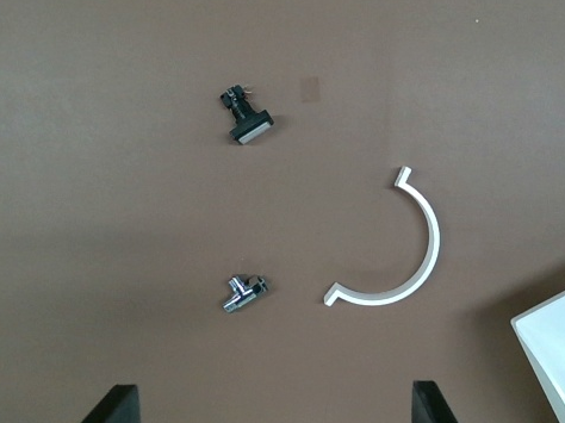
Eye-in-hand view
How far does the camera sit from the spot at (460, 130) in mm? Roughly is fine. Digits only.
552
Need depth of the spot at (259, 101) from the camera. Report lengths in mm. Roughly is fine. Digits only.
562
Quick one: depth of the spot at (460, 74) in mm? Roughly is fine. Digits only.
546
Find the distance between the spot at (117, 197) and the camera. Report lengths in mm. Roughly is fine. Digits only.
583
